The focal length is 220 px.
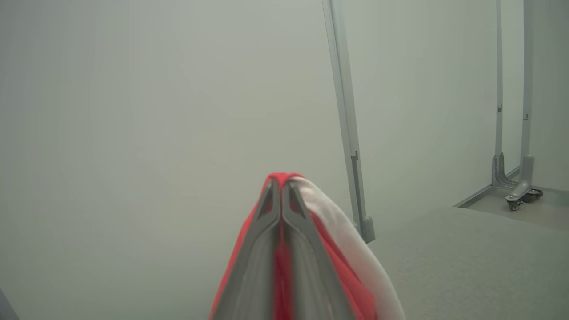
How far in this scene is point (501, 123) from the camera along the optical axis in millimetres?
1080

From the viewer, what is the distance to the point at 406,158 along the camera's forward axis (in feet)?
2.796

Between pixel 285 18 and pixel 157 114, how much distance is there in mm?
416

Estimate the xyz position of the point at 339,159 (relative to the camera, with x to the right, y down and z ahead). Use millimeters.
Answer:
(183, -31, 729)

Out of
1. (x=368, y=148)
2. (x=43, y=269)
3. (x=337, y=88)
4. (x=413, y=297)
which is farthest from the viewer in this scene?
(x=368, y=148)

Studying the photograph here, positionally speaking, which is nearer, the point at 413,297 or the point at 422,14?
the point at 413,297

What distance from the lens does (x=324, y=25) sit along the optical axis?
0.627 meters

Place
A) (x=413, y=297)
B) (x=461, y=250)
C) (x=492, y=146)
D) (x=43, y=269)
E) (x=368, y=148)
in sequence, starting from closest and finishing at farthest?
(x=413, y=297), (x=461, y=250), (x=43, y=269), (x=368, y=148), (x=492, y=146)

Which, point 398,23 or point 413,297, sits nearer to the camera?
point 413,297

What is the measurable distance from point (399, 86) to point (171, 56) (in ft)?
2.392

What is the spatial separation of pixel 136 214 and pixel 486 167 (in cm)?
154.4

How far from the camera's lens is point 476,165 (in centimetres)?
106.5

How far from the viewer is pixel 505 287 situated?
0.292 meters

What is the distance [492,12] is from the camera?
0.930m

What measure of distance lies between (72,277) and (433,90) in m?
1.274

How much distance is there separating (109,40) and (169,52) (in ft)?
0.381

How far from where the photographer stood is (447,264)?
0.365m

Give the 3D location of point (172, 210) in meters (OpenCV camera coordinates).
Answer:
(-0.280, 0.103, 0.546)

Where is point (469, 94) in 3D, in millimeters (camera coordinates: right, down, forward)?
(832, -333, 948)

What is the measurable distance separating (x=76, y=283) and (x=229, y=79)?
609mm

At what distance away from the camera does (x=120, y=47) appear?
0.452 metres

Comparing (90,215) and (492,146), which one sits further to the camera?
(492,146)

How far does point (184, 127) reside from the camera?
1.735 ft
